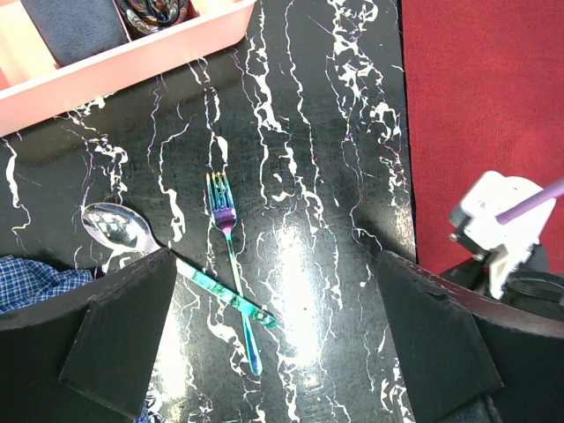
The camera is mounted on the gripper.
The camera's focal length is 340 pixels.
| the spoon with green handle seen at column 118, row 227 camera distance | 31 centimeters |
